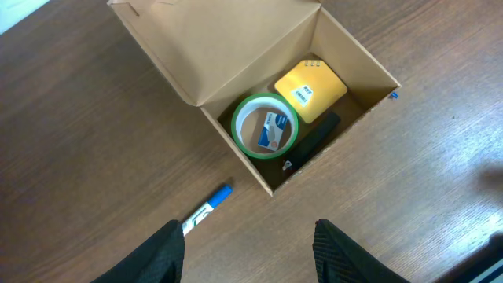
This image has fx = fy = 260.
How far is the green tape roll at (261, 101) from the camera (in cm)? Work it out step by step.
True span ≈ 8.8 cm
Edge pixels: (231, 126), (298, 126)
Span in pixels = 298 - 231 = 67 px
Depth = focal length * true span / span in pixels = 260 * 8.8 / 67 = 34.1 cm
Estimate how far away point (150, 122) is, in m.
0.411
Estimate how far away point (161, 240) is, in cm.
7.5
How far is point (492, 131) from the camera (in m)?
0.362
